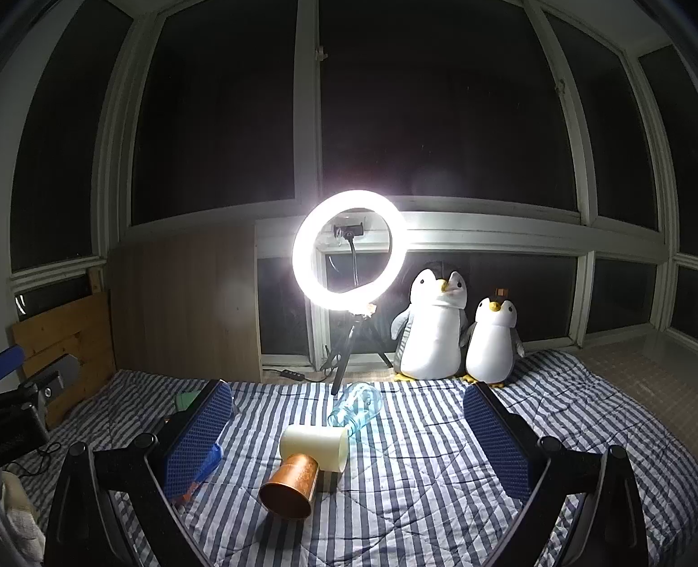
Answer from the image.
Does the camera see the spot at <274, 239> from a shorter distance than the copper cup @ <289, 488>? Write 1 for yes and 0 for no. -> 0
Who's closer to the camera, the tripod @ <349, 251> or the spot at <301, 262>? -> The spot at <301, 262>
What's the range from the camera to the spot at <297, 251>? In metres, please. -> 0.529 m
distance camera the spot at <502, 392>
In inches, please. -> 21.3 in
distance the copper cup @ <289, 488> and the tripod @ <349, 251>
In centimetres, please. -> 52.8 cm
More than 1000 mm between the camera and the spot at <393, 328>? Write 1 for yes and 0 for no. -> 0
